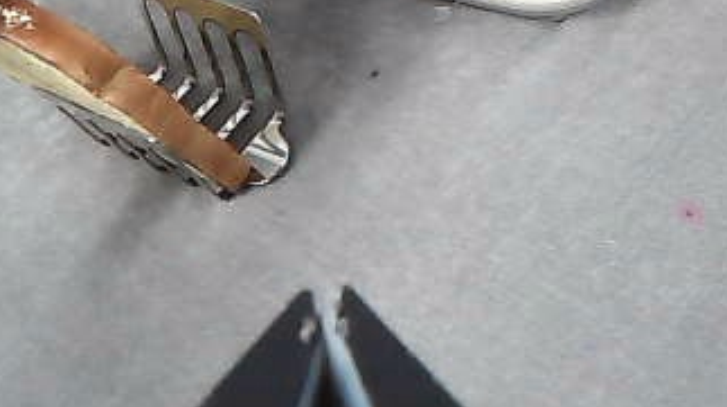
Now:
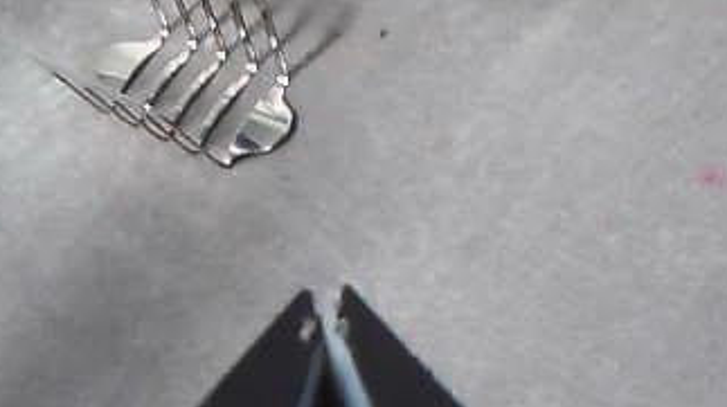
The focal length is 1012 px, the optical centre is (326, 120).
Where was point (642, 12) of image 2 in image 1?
[623, 55]
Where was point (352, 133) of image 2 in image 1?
[344, 169]
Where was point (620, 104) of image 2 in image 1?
[602, 142]
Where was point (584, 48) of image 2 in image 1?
[567, 89]
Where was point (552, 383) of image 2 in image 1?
out of view
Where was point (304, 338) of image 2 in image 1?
on the gripper
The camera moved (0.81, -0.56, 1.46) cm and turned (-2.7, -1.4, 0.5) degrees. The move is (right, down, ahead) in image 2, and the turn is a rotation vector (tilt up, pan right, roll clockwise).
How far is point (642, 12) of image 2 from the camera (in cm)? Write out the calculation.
In image 1: (623, 55)
Lens distortion: small
Corrected for the turn = (623, 55) rotated by (2.7, 1.4, -0.5) degrees = (651, 4)
Shift in x = 651 - 642 = 9 px, too small to triangulate
Depth ≈ 43.4 cm
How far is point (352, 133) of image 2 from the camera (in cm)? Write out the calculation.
In image 1: (344, 169)
Lens distortion: small
Corrected for the turn = (344, 169) rotated by (2.7, 1.4, -0.5) degrees = (369, 121)
Shift in x = 369 - 352 = 17 px
Pixels from centre = 369 - 326 = 43 px
Depth = (focal length * move right - pixels from centre * move ahead) / shift = (1012 * 0.81 - 43 * 1.46) / 17 = (819.72 - 62.78) / 17 = 756.94 / 17 = 44.5 cm
